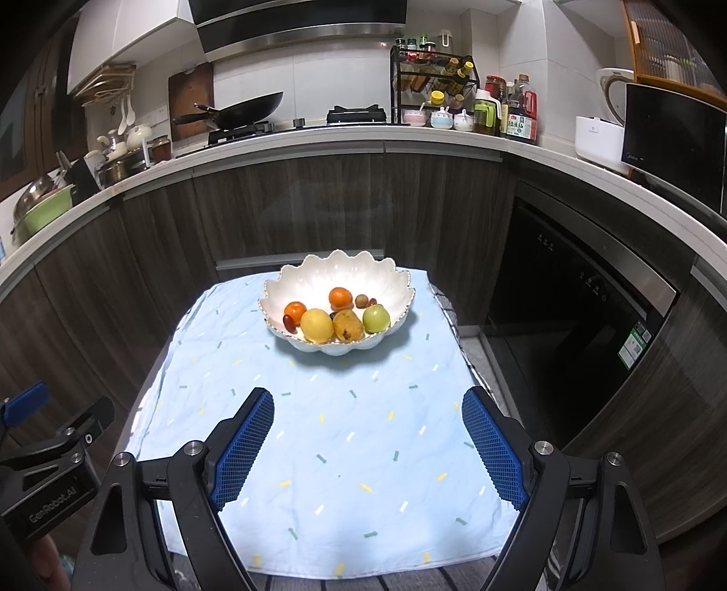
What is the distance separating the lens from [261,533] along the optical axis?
0.769ft

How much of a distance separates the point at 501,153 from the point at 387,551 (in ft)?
3.089

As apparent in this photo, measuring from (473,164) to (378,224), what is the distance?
348 mm

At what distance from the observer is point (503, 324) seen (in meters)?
0.886

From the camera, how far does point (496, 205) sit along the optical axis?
2.557 ft

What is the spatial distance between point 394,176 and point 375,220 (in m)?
0.149

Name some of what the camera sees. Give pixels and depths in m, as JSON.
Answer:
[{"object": "yellow round fruit", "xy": [317, 324], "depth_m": 0.455}, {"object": "pale blue cloth", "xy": [327, 437], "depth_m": 0.349}, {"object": "green apple", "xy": [376, 318], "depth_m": 0.477}, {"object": "dark red grape-like fruit", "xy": [287, 323], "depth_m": 0.485}, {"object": "brownish-yellow pear", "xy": [348, 326], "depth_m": 0.465}, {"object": "wok", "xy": [244, 112], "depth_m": 0.731}]

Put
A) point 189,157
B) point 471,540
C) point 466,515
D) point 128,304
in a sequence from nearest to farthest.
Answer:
point 471,540, point 466,515, point 189,157, point 128,304

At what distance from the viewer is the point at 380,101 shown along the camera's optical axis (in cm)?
99.8

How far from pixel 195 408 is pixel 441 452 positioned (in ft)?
1.225

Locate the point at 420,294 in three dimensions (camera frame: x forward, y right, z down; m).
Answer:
(0.583, 0.113, -0.040)

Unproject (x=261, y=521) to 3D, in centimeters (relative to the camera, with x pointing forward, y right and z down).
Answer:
(24.6, -12.6, 24.5)

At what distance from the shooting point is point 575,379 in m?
0.510

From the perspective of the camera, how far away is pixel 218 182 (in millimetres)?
696

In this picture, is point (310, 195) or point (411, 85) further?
point (411, 85)

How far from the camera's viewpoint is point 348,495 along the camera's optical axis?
0.926 feet

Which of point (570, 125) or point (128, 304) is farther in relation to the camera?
point (128, 304)

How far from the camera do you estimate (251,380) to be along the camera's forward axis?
1.390 ft
